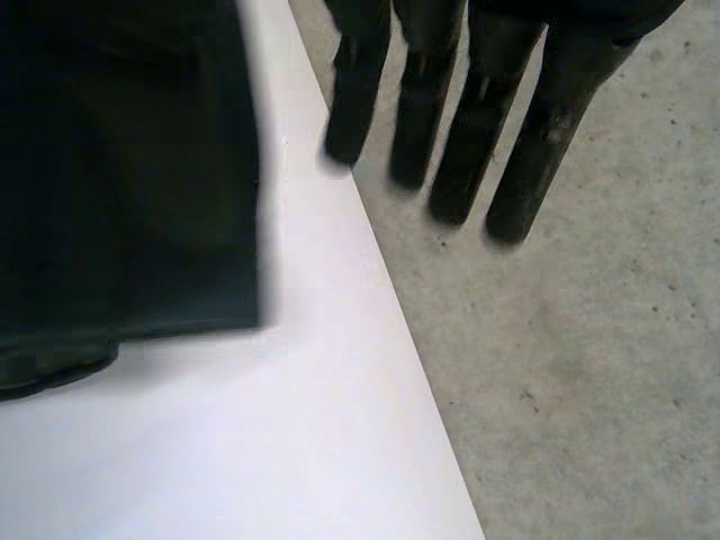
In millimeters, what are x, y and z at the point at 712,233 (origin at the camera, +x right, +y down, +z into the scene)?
(381, -35, 469)

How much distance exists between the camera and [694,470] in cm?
49.3

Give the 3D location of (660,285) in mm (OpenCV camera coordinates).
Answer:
(343, 21, 495)

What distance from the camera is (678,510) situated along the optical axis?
0.503 meters

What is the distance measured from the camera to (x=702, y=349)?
480 millimetres

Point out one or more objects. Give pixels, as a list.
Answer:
- table [282, 451]
- shorts [125, 169]

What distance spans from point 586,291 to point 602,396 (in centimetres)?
12.8

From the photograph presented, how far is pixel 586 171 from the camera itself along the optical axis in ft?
1.714

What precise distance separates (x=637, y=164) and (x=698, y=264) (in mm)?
127

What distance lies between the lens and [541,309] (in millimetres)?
558

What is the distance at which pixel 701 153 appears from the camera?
468 millimetres

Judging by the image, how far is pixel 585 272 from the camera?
53.1 cm

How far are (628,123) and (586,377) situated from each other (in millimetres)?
302

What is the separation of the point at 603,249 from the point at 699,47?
0.229 meters

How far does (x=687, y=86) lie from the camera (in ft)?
1.542
